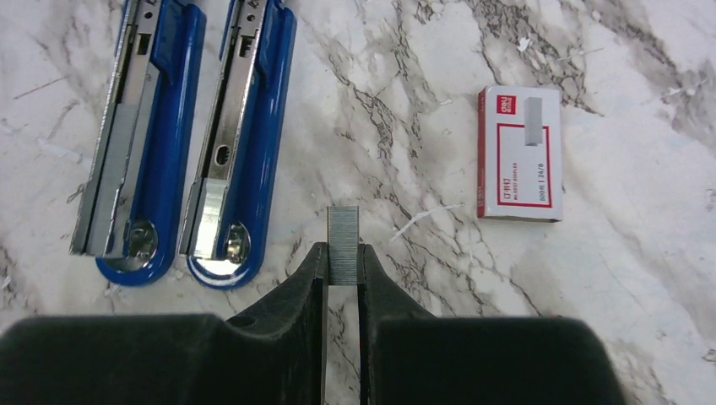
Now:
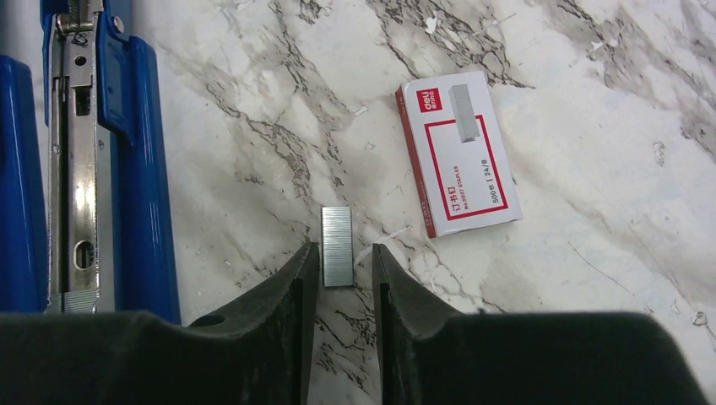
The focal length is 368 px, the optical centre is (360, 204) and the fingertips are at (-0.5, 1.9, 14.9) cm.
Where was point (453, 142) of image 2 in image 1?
[518, 143]
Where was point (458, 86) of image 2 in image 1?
[533, 98]
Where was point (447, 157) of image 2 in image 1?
[510, 154]
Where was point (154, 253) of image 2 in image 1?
[262, 172]
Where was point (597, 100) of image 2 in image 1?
[660, 139]
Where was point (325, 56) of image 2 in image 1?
[427, 52]
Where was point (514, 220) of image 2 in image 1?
[554, 220]
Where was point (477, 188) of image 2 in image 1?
[529, 185]
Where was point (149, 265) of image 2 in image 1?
[257, 179]
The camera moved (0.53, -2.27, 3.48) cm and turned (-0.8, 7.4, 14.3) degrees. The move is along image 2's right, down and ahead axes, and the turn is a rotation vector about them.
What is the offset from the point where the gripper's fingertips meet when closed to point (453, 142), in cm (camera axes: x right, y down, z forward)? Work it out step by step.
In image 1: (518, 143)
Lens distortion: small
With the camera's turn undone = (518, 143) rotated by (0.8, -7.4, -14.3) degrees = (446, 110)
Disparity in y = 110 - 142 = -32 px
Pixels from centre = 110 - 204 = -94 px
Depth = (focal length · move down - pixels from centre · move ahead) / disparity = (368 · (-2.27) - (-94) · 3.48) / (-32) = (-835.36 - (-327.12)) / (-32) = -508.24 / (-32) = 15.9 cm
Right of the camera = (x - centre x) · depth / focal length = (453 - 360) · 15.9 / 368 = 4.0 cm
Down from the camera = (y - centre y) · depth / focal length = (142 - 204) · 15.9 / 368 = -2.7 cm
Offset = (right, down, depth) - fingertips = (4.0, -2.7, 15.9) - (-0.5, 1.9, 14.9) = (4.5, -4.6, 1.0) cm
Is that point where the fingertips would close? no
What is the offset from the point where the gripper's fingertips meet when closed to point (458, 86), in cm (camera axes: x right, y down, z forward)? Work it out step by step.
In image 1: (533, 98)
Lens distortion: small
With the camera's turn undone = (533, 98) rotated by (0.8, -7.4, -14.3) degrees = (449, 65)
Disparity in y = 65 - 86 = -21 px
Pixels from centre = 65 - 204 = -139 px
Depth = (focal length · move down - pixels from centre · move ahead) / disparity = (368 · (-2.27) - (-139) · 3.48) / (-21) = (-835.36 - (-483.72)) / (-21) = -351.64 / (-21) = 16.7 cm
Right of the camera = (x - centre x) · depth / focal length = (458 - 360) · 16.7 / 368 = 4.4 cm
Down from the camera = (y - centre y) · depth / focal length = (86 - 204) · 16.7 / 368 = -5.4 cm
Offset = (right, down, depth) - fingertips = (4.4, -5.4, 16.7) - (-0.5, 1.9, 14.9) = (4.9, -7.3, 1.8) cm
Is that point where the fingertips would close? no
